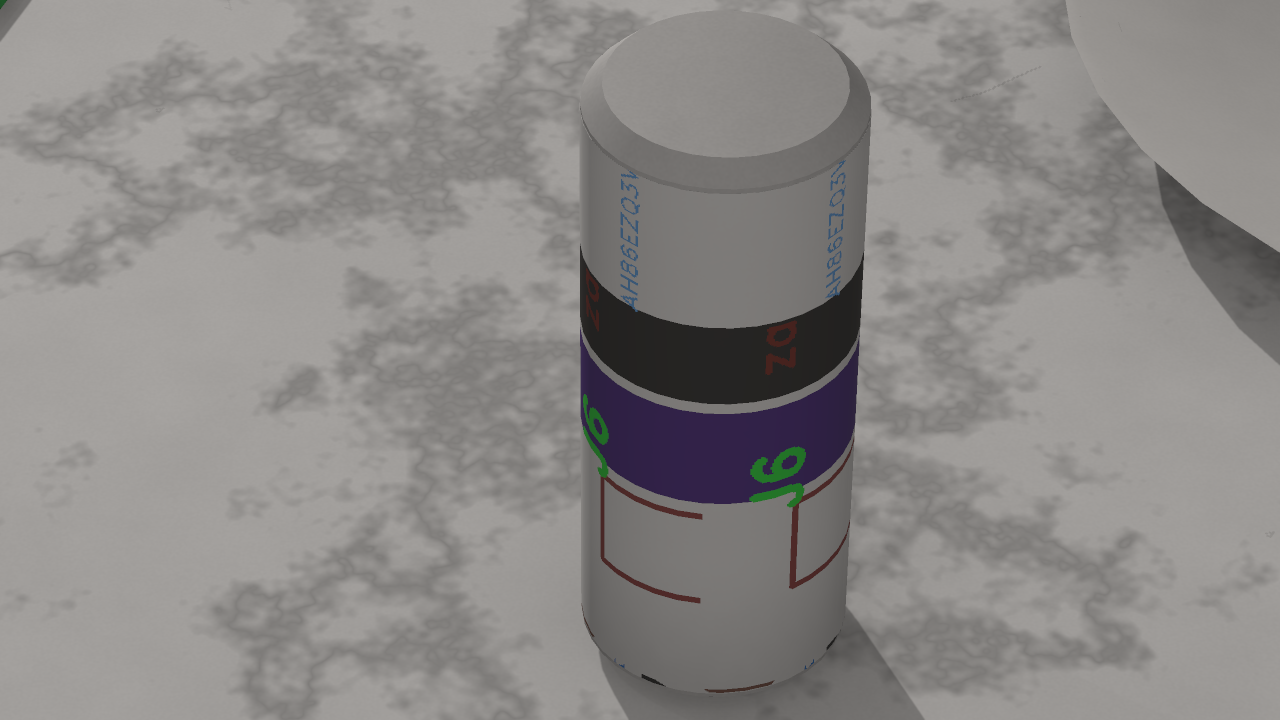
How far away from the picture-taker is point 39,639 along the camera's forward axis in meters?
0.833

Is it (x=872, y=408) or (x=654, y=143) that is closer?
(x=654, y=143)

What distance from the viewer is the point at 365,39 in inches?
39.02

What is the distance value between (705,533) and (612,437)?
0.026 metres

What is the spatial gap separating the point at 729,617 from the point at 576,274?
0.143m

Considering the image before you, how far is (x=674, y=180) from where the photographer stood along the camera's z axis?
73.7 centimetres

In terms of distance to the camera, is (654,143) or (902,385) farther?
(902,385)

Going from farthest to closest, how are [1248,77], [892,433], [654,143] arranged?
[1248,77] → [892,433] → [654,143]

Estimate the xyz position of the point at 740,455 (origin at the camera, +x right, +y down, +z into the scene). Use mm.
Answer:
(19, 18, 776)

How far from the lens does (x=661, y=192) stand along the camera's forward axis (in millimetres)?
739

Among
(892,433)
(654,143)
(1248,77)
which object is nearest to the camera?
(654,143)

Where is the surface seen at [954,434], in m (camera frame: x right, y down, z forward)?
(0.067, 0.016, 0.883)

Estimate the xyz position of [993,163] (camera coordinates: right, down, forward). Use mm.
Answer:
(81, -45, 955)

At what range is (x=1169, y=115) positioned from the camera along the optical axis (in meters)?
0.943

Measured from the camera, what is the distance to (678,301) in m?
0.753

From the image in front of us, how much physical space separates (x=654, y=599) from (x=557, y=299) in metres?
0.130

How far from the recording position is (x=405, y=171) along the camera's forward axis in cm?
95.2

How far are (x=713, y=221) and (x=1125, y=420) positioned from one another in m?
0.177

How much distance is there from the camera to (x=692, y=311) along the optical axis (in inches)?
29.68

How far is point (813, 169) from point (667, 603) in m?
0.106

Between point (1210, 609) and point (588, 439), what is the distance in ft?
0.453

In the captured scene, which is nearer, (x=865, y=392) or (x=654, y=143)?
(x=654, y=143)

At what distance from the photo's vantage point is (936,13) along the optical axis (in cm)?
100.1
